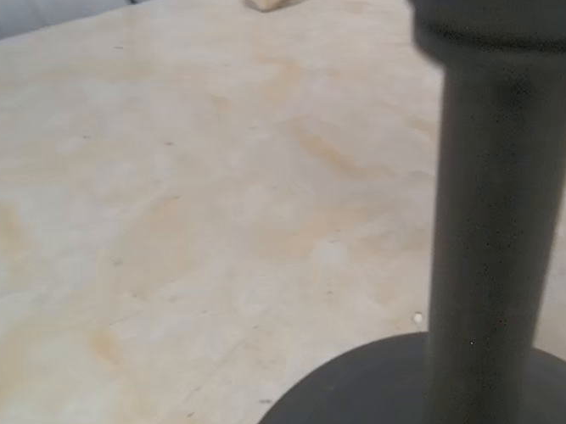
quick check: the point at <266, 398> or the point at <302, 136> closer to cam? Reply in plain English.
In the depth comparison of the point at <266, 398> and the point at <302, 136>, the closer one is the point at <266, 398>.
Along the viewing direction, how far away is the point at <316, 177>? Reply in plain English.
The camera depth at the point at <316, 177> is 0.259 m.
Which is more close to camera, the pole near <500, 253> or the point at <274, 337>? Reply in plain English.
Measured from the camera, the closer of the pole near <500, 253> and the point at <274, 337> is the pole near <500, 253>.
the depth at the point at <13, 54>? Reply in plain English.
In camera coordinates, the point at <13, 54> has a depth of 0.438 m.
How far from the pole near <500, 253> is the point at <302, 136>? Reply in plain English.
The distance separating the point at <302, 136> and the pole near <500, 253> is roughly 0.226 m.
How far is it from the point at <274, 337> over to the point at <444, 391>? Reply in plain English.
The Euclidean distance from the point at <274, 337> to the point at <444, 391> measures 0.106 m.
Work out how far the point at <444, 391> is from the camera's viewpoint. Reply in plain English.
The camera's distance to the point at <444, 391> comes out to 0.086 m.
what depth is the point at <224, 170> at
Reply in plain English.
Looking through the camera, the point at <224, 170> is about 0.274 m away.
